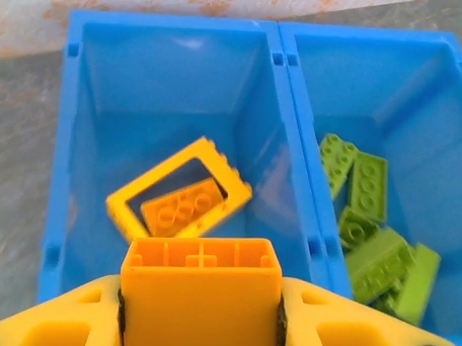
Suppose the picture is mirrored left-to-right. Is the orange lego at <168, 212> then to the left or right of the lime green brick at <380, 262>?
Right
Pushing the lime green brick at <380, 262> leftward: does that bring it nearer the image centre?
Yes
